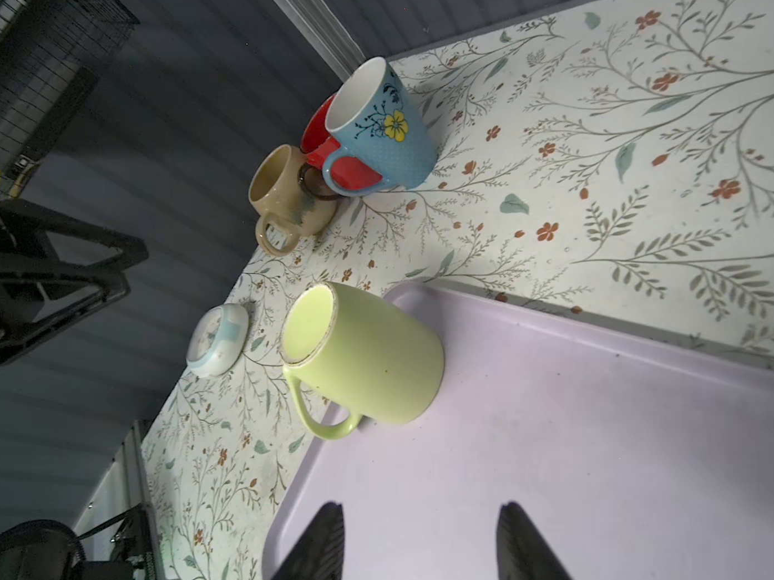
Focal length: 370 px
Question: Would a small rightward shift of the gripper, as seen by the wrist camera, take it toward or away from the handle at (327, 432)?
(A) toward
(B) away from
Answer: (B) away from

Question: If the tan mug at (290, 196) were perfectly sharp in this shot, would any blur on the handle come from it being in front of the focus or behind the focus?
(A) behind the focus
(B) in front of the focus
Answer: (B) in front of the focus

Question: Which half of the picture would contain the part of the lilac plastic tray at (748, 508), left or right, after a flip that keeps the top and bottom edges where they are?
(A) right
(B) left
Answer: (B) left

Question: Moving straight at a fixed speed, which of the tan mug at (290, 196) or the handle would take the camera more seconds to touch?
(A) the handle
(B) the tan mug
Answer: (B) the tan mug

